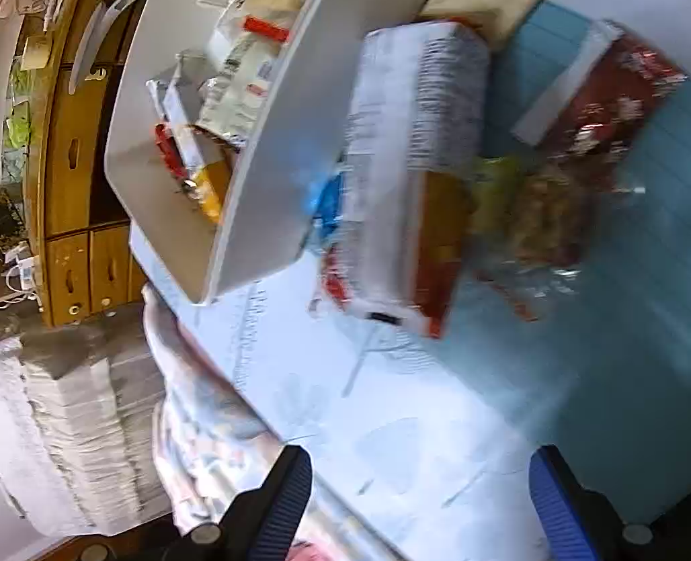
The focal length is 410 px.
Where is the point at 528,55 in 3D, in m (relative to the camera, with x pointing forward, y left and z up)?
(0.185, -0.091, 0.128)

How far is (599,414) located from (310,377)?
230 mm

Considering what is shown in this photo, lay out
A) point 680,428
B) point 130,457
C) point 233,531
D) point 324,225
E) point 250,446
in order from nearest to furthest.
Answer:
1. point 233,531
2. point 680,428
3. point 324,225
4. point 250,446
5. point 130,457

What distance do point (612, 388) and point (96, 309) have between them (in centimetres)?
148.2

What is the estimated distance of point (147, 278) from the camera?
1378mm

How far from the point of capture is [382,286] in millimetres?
197

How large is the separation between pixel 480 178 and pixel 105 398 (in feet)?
5.241

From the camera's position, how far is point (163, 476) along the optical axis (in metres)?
0.975

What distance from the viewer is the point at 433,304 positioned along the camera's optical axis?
0.195 meters

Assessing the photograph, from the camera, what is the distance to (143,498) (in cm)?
185.9

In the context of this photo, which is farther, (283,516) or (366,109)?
(366,109)

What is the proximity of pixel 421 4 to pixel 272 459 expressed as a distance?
0.621 metres

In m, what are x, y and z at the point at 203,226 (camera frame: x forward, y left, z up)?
(0.339, 0.123, 0.049)

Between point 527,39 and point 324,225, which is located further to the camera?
point 324,225

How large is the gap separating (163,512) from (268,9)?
268.3 centimetres

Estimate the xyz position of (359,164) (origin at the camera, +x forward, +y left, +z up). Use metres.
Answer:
(0.202, -0.006, 0.058)

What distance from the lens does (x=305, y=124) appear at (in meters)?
0.223

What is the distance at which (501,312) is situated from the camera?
0.223 metres

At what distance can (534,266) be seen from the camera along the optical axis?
0.672 feet

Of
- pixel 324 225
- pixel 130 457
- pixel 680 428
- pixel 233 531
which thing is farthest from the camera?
pixel 130 457

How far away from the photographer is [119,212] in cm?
120.1

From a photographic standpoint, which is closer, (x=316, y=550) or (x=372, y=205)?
(x=372, y=205)

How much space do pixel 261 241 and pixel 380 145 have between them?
109 mm
